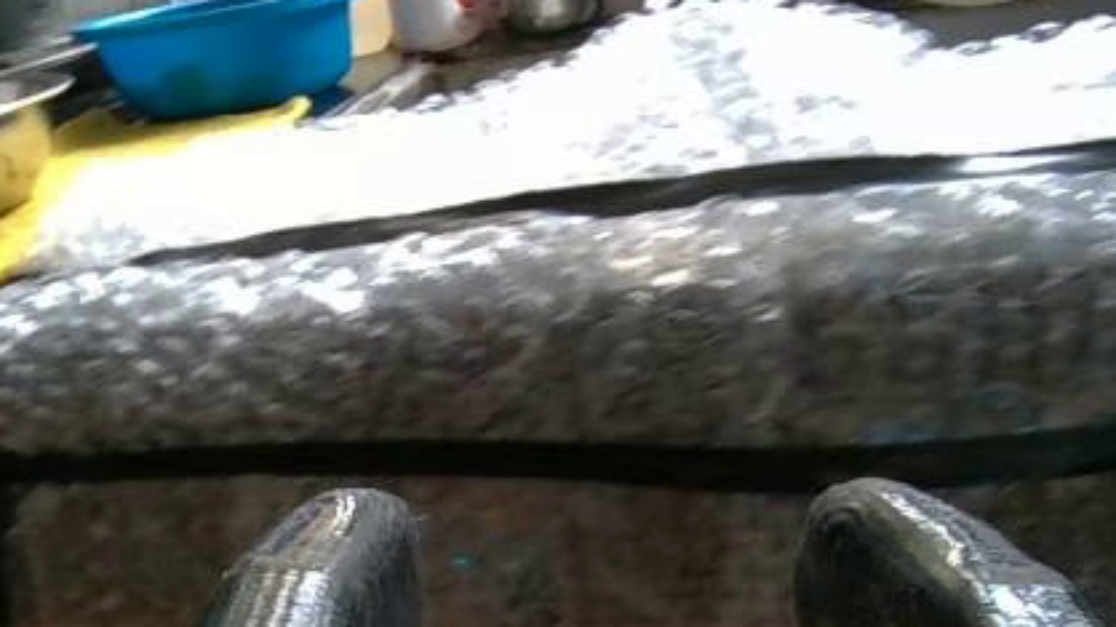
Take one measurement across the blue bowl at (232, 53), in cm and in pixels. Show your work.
Real span ≈ 13.2 cm
Edges: (111, 72), (351, 36)
Apparent span = √((351 - 111)² + (72 - 36)²) = 243 px
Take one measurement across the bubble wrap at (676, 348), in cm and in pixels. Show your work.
Real span ≈ 5.2 cm
Edges: (665, 211), (684, 443)
Apparent span = √((684 - 665)² + (443 - 211)²) = 233 px
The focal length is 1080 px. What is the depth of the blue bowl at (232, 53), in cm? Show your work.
Distance = focal length · real span / apparent span = 1080 · 13.2 / 243 = 58.7 cm
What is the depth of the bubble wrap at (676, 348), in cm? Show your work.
Distance = focal length · real span / apparent span = 1080 · 5.2 / 233 = 24.1 cm
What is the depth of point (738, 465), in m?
0.246
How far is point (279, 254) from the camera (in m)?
0.276
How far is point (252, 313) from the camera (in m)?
0.265
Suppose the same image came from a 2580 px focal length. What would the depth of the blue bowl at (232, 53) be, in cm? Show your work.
Distance = focal length · real span / apparent span = 2580 · 13.2 / 243 = 140.1 cm
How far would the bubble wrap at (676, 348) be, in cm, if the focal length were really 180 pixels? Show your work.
Distance = focal length · real span / apparent span = 180 · 5.2 / 233 = 4.0 cm
